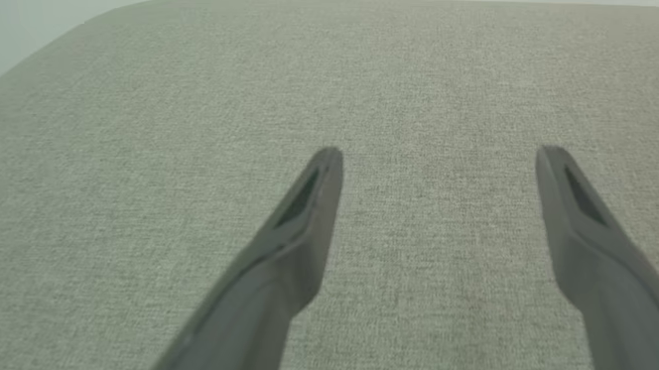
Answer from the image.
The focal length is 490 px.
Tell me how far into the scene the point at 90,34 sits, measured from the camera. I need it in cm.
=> 43.9
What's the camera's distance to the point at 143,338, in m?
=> 0.202
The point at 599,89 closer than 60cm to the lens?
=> Yes
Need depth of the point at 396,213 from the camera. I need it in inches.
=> 8.7
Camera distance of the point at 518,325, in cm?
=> 17.7
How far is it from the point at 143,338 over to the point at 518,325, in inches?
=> 5.6
